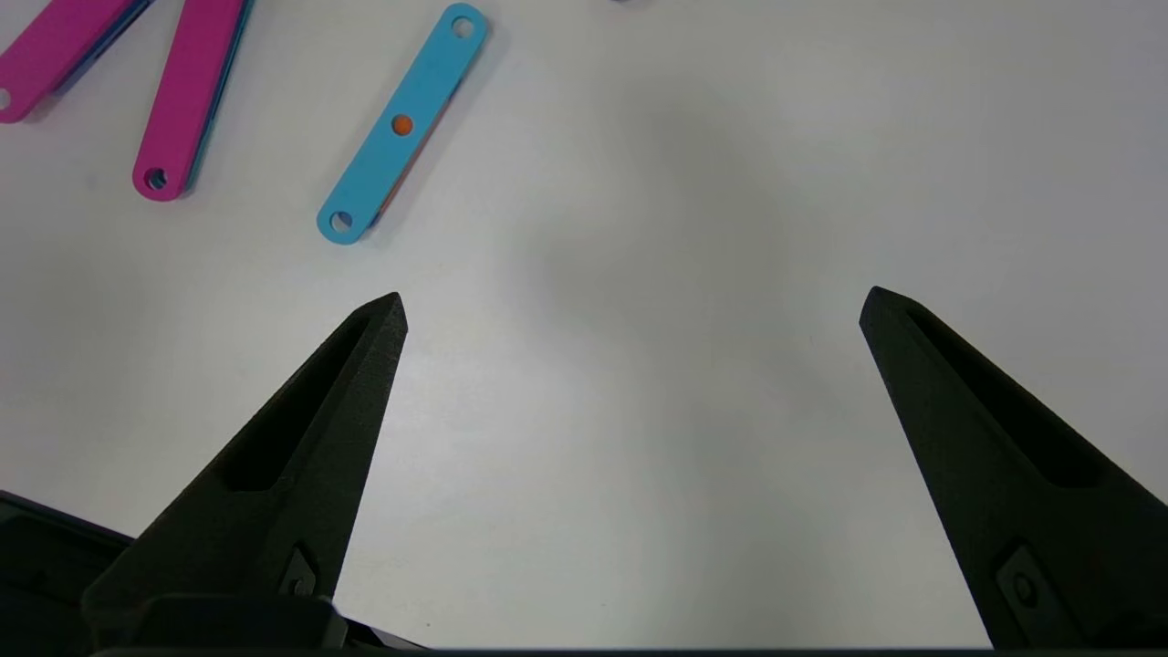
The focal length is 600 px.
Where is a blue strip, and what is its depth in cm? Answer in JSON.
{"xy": [443, 60], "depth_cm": 25.9}
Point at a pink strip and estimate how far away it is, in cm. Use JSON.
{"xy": [204, 35], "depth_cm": 24.9}
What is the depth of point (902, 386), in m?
0.106
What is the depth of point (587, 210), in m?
0.282
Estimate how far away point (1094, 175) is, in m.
0.308
